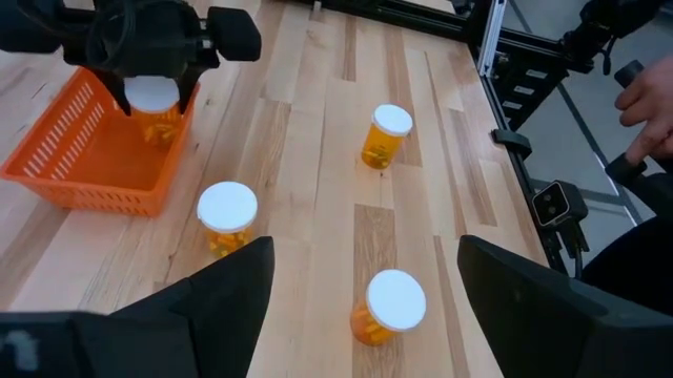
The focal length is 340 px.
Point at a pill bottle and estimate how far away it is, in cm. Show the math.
Position in the image: (391, 126)
Opposite edges: (370, 165), (399, 107)
Size in the image = sqrt((399 - 370)^2 + (165 - 107)^2) = 65 px
Physical size ≈ 7.6 cm
Distance = focal length * physical size / size in the image = 340 * 7.6 / 65 = 39.8 cm
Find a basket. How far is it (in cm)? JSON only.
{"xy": [82, 161], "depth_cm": 33.0}
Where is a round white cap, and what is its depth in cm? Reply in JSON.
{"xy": [153, 92], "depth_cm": 30.6}
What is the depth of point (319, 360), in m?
0.28
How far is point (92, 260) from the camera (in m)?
0.28
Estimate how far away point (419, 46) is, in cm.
63.0
